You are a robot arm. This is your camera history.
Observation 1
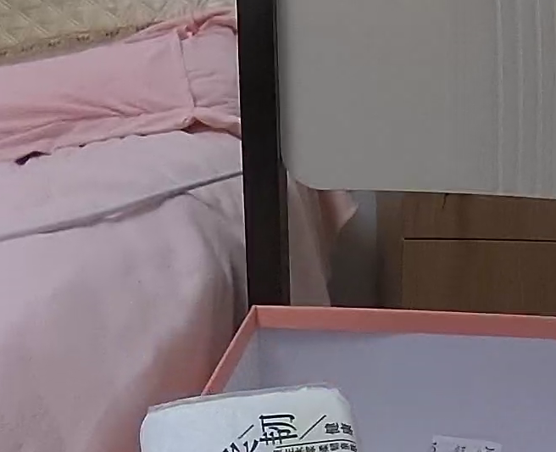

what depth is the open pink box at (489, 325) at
The open pink box at (489, 325) sits about 13.5 in away.
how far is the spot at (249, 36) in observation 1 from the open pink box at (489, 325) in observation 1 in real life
I'd say 8.4 in.
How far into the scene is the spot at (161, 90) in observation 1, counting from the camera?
Its depth is about 29.1 in.
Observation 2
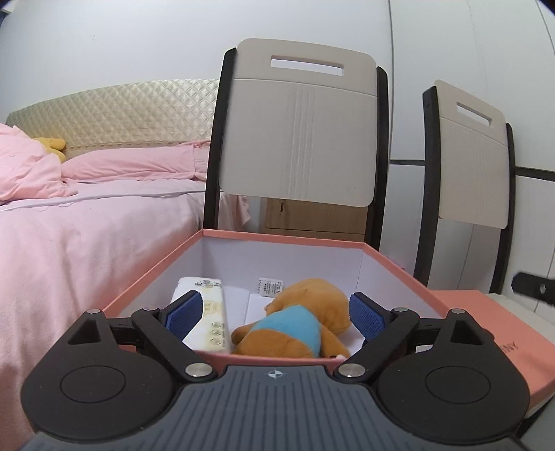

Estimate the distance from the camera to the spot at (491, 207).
About 19.0 in.
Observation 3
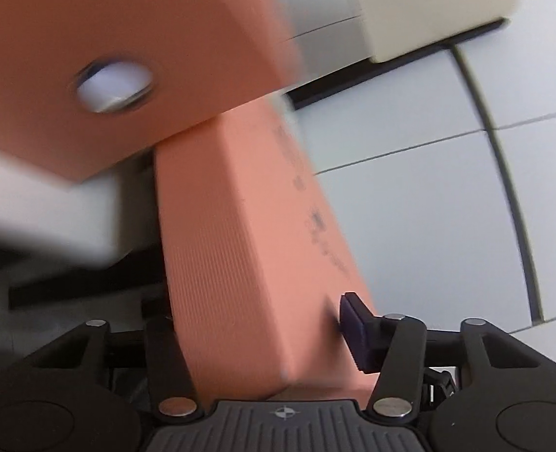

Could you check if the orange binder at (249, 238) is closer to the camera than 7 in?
Yes.
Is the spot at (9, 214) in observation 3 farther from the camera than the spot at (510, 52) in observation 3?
No.
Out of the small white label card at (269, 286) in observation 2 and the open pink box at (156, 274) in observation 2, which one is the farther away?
My answer is the small white label card.
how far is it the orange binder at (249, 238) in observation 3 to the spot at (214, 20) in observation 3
approx 2.4 in
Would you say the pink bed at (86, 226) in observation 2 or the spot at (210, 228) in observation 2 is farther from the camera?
That would be the spot at (210, 228) in observation 2.
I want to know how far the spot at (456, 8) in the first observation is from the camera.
Estimated at 13.6 in.
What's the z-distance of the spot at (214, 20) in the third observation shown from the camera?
Roughly 3.1 in.
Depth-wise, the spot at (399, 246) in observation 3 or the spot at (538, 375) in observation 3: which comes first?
The spot at (538, 375) in observation 3 is closer.
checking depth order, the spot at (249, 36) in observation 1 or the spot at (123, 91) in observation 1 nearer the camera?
The spot at (249, 36) in observation 1.
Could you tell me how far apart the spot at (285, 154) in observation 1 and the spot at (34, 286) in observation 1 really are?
Just about 6.7 in.
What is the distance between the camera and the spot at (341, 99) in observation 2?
Estimated at 17.4 in.
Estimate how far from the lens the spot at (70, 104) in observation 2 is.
Estimated at 38.8 in.
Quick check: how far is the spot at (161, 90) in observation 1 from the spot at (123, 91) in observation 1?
1.9 in or so.
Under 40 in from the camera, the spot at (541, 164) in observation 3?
Yes.
